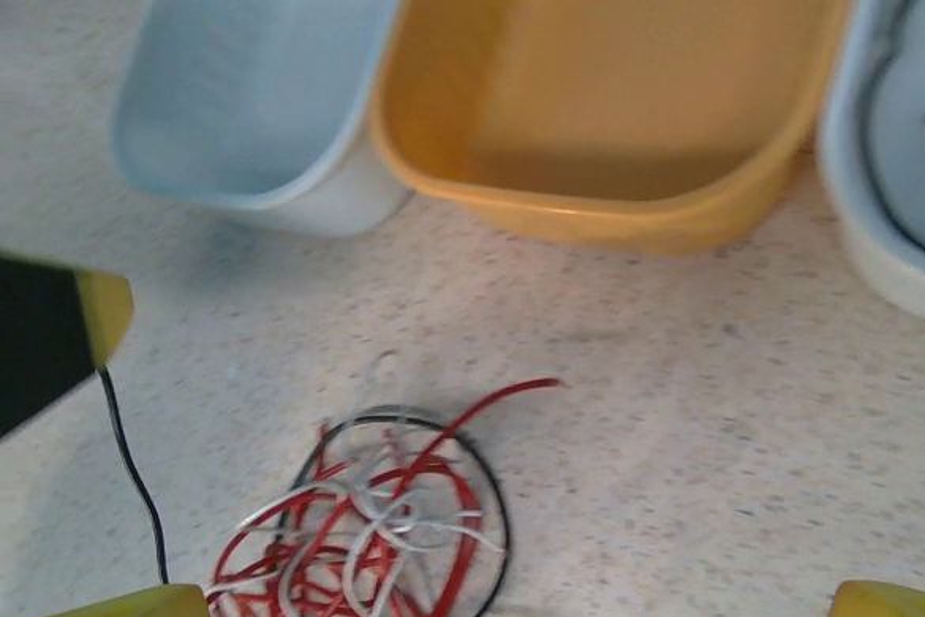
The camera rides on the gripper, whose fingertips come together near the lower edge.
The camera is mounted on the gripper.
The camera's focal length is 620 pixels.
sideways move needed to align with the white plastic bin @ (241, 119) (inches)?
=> 6.2 left
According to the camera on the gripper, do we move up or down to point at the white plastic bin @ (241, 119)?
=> up
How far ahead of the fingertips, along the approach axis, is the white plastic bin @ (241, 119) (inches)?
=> 12.6
